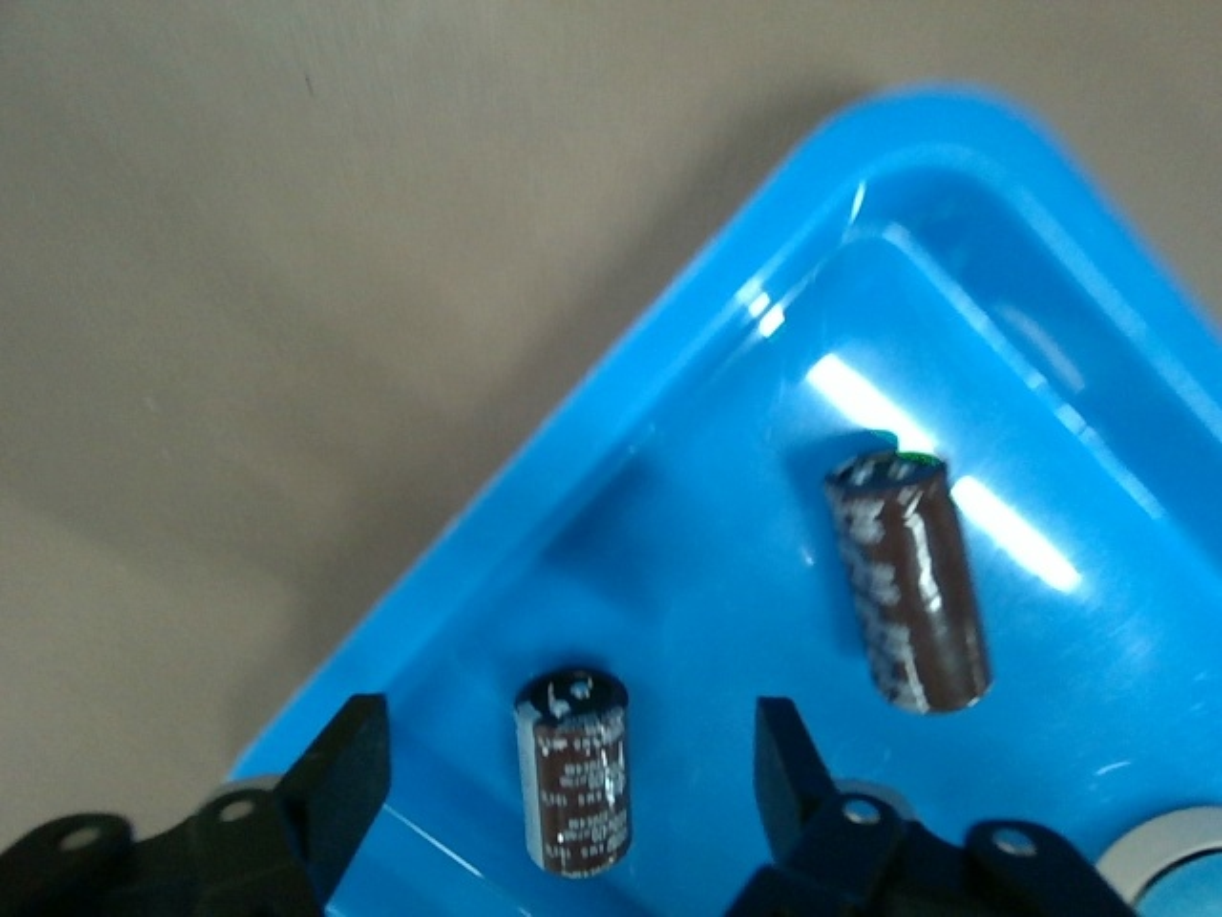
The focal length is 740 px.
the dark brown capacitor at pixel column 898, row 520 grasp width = 27 millimetres
